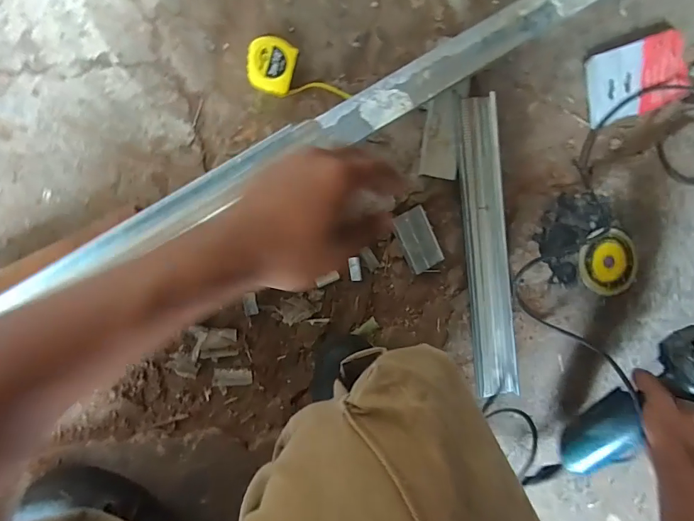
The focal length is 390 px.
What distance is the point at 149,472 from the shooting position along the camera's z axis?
0.504m

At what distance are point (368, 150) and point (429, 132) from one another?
8.6cm

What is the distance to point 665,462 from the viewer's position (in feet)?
1.435

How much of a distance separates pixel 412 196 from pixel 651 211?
364 millimetres

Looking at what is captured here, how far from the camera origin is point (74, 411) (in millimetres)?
494

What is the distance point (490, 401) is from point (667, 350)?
21.8cm

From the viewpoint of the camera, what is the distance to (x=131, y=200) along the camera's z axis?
49.1 centimetres

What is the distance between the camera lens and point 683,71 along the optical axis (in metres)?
0.610

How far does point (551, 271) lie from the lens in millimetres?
568

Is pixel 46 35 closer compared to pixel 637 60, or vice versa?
pixel 46 35

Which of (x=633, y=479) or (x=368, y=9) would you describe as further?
(x=633, y=479)

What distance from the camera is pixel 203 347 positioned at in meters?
0.545

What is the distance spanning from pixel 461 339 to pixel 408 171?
248 mm

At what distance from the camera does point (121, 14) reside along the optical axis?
479 millimetres

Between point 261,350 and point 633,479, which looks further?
point 633,479

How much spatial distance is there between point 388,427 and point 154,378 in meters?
0.467

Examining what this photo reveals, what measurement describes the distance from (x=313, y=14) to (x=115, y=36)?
25.5 centimetres

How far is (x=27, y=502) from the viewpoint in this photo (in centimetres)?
44.1

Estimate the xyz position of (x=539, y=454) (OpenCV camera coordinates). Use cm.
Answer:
(27.2, 27.4, 57.4)

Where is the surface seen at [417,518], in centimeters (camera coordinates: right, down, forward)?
(2.4, 8.6, 13.6)

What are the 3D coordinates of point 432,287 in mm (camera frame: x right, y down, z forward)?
(126, 39, 586)
